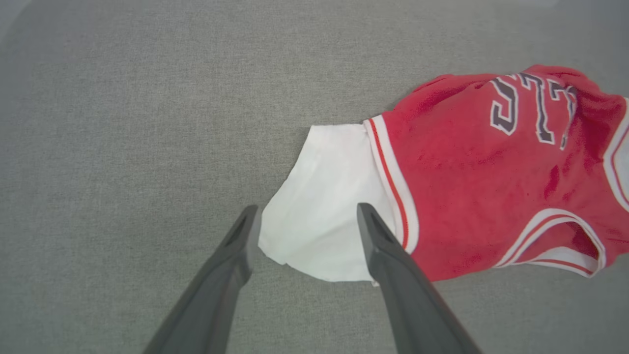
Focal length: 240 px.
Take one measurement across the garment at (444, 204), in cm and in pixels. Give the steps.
Physical span ≈ 18.3 cm
Edge pixels: (441, 75), (446, 278)
Span in pixels = sqrt((446 - 441)^2 + (278 - 75)^2) = 203 px
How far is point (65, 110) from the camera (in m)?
0.211
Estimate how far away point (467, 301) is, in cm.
19.8
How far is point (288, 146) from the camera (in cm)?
21.4
